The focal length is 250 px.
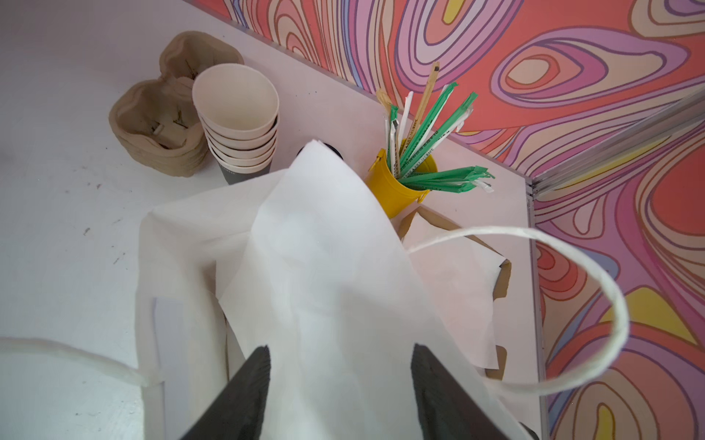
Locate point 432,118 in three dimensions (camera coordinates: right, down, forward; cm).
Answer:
(14.6, -14.9, 39.0)

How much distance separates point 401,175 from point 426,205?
0.131 m

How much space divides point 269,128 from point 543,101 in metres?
0.598

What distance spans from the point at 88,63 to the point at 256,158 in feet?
1.245

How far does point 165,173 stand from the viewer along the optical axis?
1.173 ft

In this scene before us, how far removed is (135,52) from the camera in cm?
45.2

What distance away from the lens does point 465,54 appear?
0.505 m

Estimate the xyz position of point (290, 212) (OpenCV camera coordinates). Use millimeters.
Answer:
(-35, -4, 172)

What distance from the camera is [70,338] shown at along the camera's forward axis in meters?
0.298

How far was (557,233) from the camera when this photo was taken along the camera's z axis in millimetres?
611

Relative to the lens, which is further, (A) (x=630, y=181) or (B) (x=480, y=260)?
(A) (x=630, y=181)

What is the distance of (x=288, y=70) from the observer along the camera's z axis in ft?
1.789

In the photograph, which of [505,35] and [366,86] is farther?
[366,86]

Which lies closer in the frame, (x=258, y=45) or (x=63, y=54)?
(x=63, y=54)

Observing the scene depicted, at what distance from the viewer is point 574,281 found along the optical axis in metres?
0.532

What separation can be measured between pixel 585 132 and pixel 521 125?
0.433 feet

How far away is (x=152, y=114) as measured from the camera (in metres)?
0.357
